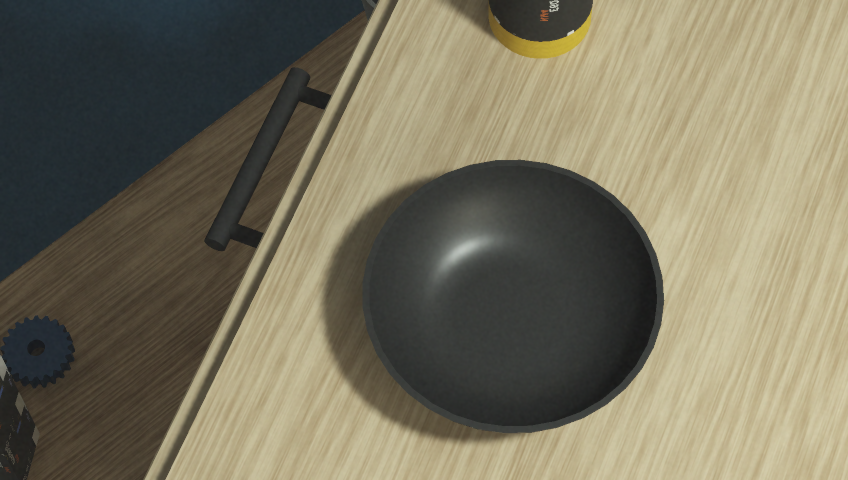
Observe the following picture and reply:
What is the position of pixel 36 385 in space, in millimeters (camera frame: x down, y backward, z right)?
(90, -1310, -241)

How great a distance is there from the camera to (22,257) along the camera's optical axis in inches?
83.29

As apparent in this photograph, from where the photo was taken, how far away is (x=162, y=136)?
217.5 centimetres

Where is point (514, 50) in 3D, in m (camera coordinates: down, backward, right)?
(-0.089, -0.985, 0.042)

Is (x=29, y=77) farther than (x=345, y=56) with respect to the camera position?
Yes

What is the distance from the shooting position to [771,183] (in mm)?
953

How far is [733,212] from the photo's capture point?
0.947 metres

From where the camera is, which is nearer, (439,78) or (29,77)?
(439,78)

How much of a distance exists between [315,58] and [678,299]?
1.772 feet

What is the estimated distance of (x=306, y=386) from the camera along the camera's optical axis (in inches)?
35.95

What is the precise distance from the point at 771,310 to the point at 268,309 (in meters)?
0.221

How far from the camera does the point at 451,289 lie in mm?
928

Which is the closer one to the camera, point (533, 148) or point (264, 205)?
point (533, 148)

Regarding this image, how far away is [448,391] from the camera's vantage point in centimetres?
89.9

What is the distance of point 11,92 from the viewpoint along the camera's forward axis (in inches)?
86.69

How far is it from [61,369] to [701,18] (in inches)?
19.92

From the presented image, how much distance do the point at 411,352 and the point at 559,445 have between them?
7.5 cm
